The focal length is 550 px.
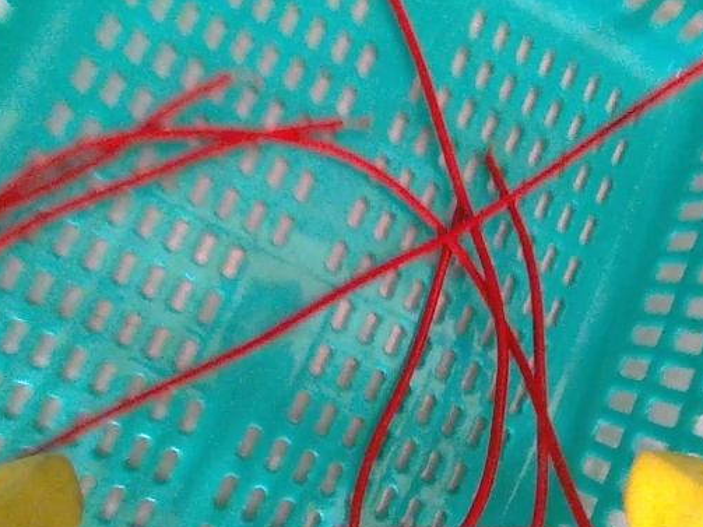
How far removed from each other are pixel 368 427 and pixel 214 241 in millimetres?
72

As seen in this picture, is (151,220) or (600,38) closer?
(151,220)

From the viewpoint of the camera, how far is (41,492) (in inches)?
3.29

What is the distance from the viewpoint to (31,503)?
0.08 m

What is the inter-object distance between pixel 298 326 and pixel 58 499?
0.08 metres

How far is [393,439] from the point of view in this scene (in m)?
0.17

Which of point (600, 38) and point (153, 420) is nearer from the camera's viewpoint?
point (153, 420)

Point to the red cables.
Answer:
(454, 242)

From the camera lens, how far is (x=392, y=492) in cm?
16.4

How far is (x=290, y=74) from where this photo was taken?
0.17 metres

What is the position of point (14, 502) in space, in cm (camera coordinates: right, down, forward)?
(-4.9, 3.5, 7.7)

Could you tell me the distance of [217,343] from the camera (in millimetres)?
158

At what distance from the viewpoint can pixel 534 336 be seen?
0.16 m

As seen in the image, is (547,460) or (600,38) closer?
(547,460)

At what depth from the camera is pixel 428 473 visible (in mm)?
166

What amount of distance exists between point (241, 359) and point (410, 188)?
7.3 cm

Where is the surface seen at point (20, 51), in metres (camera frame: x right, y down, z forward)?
(-0.091, -0.058, 0.149)
